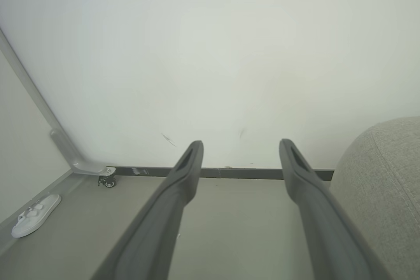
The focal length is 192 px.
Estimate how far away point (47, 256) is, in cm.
52.2
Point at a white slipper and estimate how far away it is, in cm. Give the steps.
Location: (34, 215)
Endpoints: (29, 207), (42, 224)
Apparent size = sqrt((42 - 29)**2 + (224 - 207)**2) = 21 px
Real size ~ 7.1 cm
Distance = focal length * real size / apparent size = 192 * 7.1 / 21 = 64.9 cm
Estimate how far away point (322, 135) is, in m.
0.519
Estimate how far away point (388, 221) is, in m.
0.185
